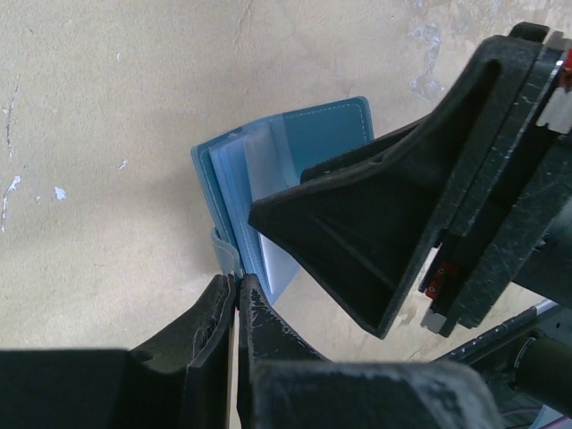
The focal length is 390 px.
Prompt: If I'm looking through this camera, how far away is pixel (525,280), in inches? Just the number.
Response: 5.1

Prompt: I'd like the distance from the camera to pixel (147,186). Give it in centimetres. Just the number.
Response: 22.2

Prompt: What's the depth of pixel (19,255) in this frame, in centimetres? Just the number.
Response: 19.6

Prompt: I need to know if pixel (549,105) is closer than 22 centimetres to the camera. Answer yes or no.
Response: Yes

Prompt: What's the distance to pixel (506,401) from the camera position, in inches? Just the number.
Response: 16.1

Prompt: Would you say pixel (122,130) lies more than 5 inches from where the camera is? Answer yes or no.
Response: Yes

